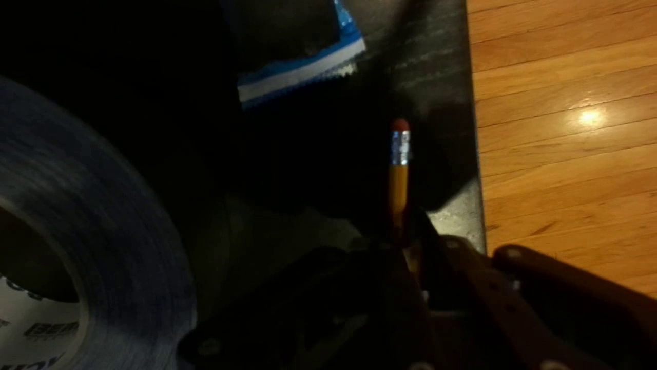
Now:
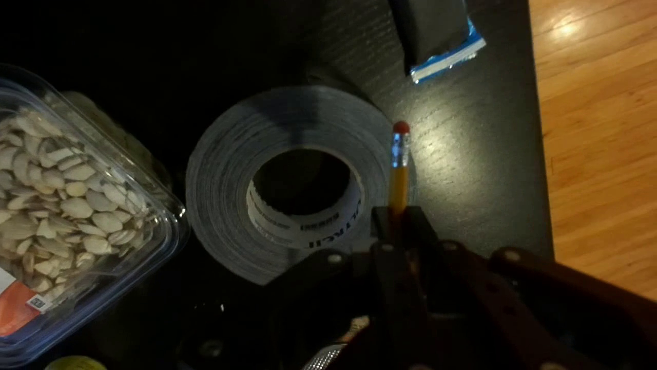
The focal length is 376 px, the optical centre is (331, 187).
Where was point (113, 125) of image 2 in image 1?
out of view
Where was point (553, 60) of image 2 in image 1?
[565, 144]
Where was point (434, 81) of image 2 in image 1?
[293, 111]
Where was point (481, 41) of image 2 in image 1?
[361, 44]
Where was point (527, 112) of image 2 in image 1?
[463, 192]
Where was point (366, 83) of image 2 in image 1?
[169, 94]
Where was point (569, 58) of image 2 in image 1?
[585, 144]
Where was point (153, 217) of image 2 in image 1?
out of view
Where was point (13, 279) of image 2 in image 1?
out of view
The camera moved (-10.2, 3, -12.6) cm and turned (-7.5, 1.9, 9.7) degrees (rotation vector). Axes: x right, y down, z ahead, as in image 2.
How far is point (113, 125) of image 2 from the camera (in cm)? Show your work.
Same point in image 1: out of view, so can't triangulate
Depth by eye: about 25.4 cm
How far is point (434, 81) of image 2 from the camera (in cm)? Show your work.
Same point in image 1: (293, 111)
Lens distortion: small
Corrected for the turn = (293, 111) rotated by (7.5, -1.9, -9.7) degrees = (262, 67)
Parallax in x = 262 - 434 = -172 px
Pixels from centre = 262 - 331 = -69 px
Depth = (focal length * move right - pixels from centre * move ahead) / parallax = (376 * (-10.2) - (-69) * (-12.6)) / (-172) = (-3835.2 - 869.4) / (-172) = -4704.6 / (-172) = 27.4 cm
